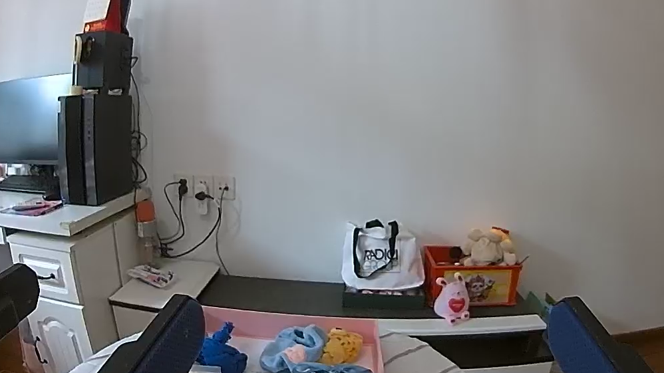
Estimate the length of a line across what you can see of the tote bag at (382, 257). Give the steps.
Real size ≈ 24.0 cm
Edges: (382, 223), (382, 289)
Size in pixels = 289 − 223 = 66 px
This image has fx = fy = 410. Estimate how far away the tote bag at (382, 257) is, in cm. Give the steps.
Depth = focal length × real size / size in pixels = 410 × 24.0 / 66 = 149.1 cm
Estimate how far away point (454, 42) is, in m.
1.472
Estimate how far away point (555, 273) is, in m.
1.665
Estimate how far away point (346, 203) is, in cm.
156.2
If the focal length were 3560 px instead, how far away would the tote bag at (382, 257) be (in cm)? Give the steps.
Depth = focal length × real size / size in pixels = 3560 × 24.0 / 66 = 1294.5 cm
